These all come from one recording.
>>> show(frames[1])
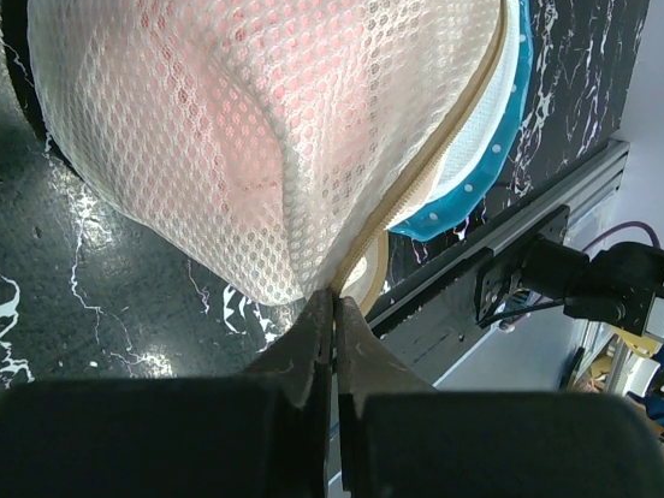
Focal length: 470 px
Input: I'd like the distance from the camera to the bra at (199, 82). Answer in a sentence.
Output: That's 13.3cm.
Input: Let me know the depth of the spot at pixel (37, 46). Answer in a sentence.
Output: It's 15.3cm away.
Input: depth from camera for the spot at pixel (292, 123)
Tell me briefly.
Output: Maybe 12.5cm.
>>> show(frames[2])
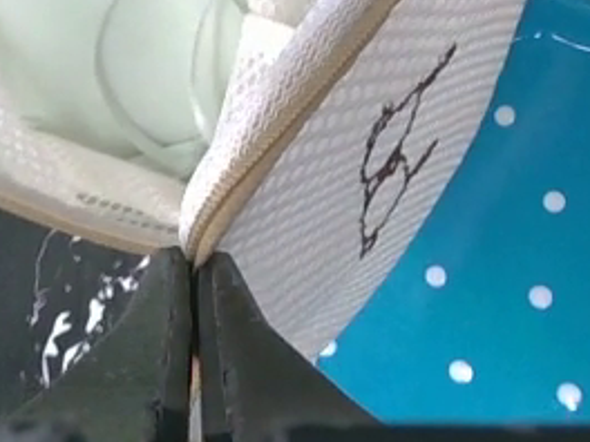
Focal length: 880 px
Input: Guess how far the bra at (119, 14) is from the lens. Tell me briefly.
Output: Depth: 27.3cm.
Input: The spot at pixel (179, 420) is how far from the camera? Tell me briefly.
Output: Approximately 8.3cm.
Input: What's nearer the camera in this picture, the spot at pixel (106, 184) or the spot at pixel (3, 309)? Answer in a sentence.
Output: The spot at pixel (106, 184) sits closer.
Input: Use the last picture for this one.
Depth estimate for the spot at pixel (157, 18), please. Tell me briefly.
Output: Approximately 27.6cm.
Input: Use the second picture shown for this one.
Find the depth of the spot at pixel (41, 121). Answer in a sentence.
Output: That's 26.9cm.
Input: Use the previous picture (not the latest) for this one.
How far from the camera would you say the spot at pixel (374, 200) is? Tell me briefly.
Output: 13.3cm from the camera.
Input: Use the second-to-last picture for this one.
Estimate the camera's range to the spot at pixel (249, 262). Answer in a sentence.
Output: It's roughly 15.8cm from the lens.
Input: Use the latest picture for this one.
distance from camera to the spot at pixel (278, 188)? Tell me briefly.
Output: Roughly 14.3cm.
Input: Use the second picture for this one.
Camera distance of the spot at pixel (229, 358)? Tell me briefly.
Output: Close to 9.6cm.
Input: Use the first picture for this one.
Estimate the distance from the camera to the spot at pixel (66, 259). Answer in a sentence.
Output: The spot at pixel (66, 259) sits about 20.6cm away.
